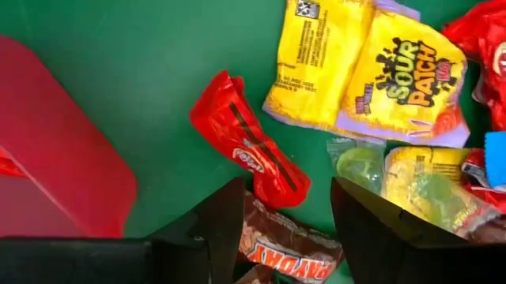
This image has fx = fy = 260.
Give your best guess for how wide the yellow packet at (399, 102) is.
5.6 cm
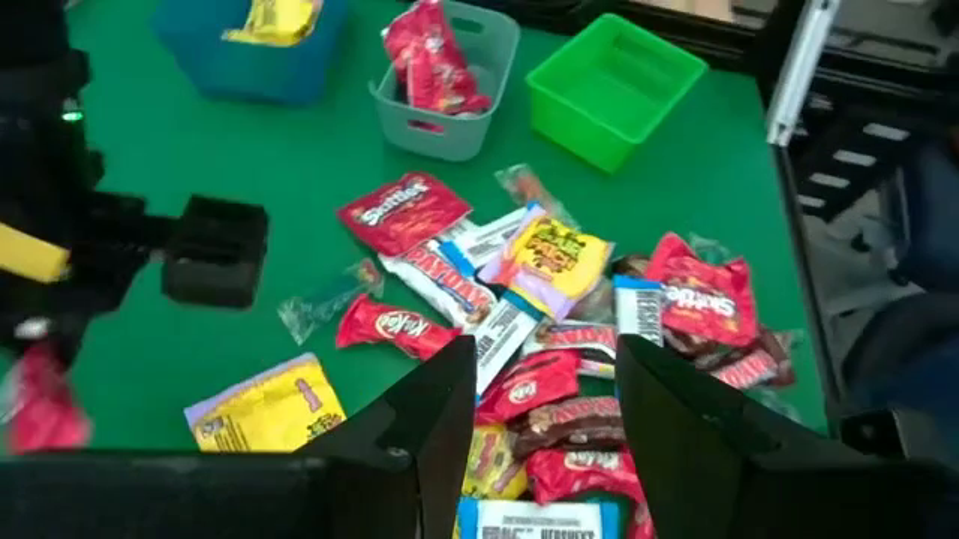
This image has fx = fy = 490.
Give your best guess for how wide the candy at (411, 208) is.
8.0 cm
